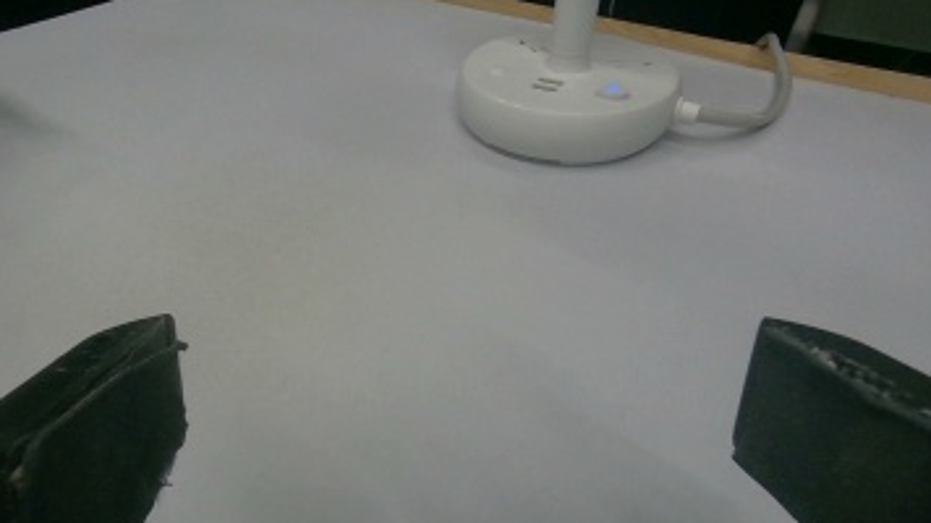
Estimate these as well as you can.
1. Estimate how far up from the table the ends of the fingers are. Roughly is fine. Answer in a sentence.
The tips are 71 mm up.
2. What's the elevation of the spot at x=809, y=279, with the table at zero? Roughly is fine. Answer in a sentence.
It's 0 mm up.
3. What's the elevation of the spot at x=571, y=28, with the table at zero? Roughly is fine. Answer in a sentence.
Its height is 51 mm.
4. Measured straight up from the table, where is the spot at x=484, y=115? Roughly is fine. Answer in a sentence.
Its height is 19 mm.
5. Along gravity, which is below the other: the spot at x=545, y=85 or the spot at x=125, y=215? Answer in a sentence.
It's the spot at x=125, y=215.
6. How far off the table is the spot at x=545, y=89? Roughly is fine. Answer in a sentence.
Its height is 30 mm.
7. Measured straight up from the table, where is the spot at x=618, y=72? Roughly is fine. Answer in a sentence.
Its height is 31 mm.
